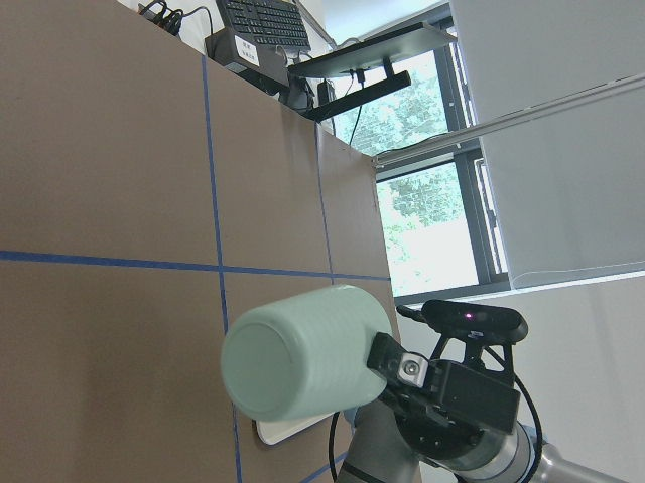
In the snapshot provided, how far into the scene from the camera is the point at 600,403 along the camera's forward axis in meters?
2.00

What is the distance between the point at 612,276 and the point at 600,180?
0.43 m

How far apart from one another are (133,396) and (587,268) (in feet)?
6.85

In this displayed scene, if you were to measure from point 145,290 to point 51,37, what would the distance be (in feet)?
1.13

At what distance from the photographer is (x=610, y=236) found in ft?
6.80

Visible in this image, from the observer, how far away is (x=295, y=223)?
1021 mm

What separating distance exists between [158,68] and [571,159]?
2.00 m

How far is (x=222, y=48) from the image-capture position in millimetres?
1026

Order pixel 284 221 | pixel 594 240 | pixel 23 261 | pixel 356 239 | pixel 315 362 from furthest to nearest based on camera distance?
pixel 594 240
pixel 356 239
pixel 284 221
pixel 23 261
pixel 315 362

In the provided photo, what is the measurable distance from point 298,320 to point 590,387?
2145 millimetres

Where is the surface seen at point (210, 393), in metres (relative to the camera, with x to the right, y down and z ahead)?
(-0.170, 0.228, 0.709)

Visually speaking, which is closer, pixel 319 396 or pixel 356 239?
pixel 319 396

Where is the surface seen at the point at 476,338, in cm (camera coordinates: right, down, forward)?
(13.1, 8.1, 39.8)

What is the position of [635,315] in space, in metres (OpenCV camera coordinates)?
(1.311, 0.302, 1.953)

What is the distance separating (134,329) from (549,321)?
199.8 centimetres

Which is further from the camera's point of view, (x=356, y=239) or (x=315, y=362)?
(x=356, y=239)

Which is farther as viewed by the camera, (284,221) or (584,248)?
(584,248)

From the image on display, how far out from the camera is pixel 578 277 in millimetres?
2126

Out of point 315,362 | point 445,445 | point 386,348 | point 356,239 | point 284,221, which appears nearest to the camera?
point 315,362

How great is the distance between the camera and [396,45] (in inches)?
42.30

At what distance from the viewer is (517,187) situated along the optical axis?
2.28m

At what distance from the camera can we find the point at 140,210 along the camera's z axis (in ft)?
2.17

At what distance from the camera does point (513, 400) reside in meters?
0.33
